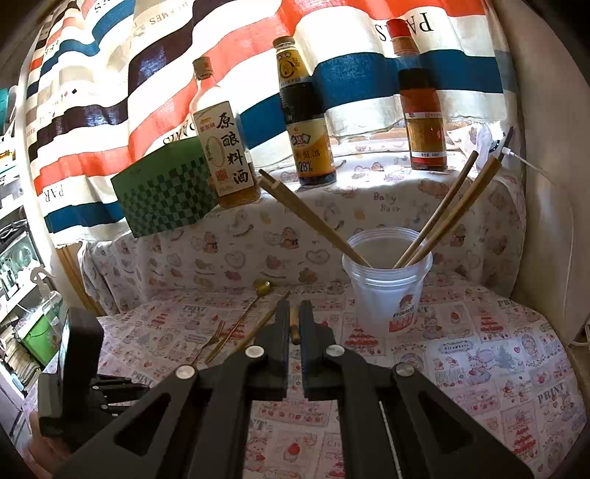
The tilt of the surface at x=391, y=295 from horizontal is 81 deg.
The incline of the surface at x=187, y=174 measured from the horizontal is 89 deg.
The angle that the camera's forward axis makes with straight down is 66 deg.
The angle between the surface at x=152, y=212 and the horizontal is 85 deg.
